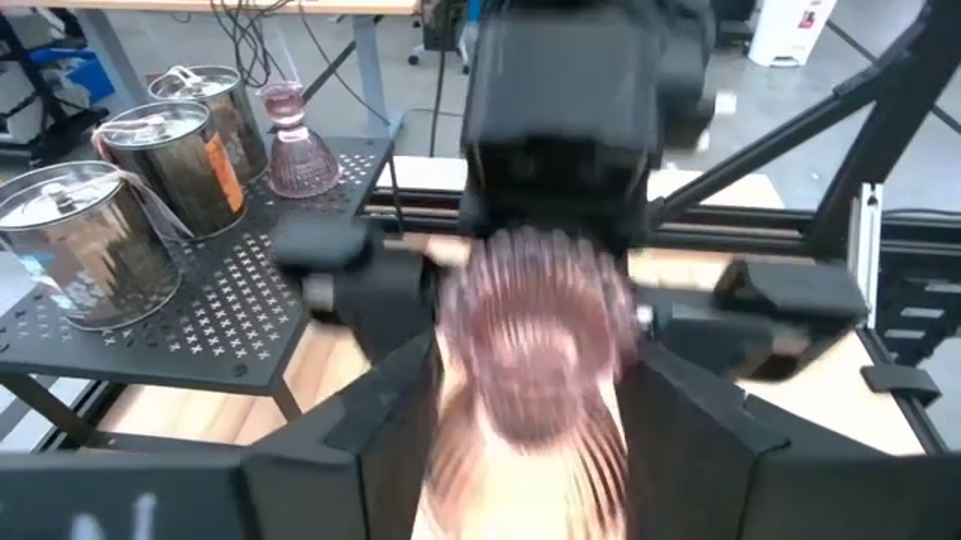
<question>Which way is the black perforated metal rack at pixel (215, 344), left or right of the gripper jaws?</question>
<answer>left</answer>
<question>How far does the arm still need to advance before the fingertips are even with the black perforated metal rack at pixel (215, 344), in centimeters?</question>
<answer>19.6 centimeters</answer>
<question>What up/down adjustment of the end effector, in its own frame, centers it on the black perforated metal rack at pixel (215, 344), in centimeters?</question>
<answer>down 10.1 centimeters</answer>
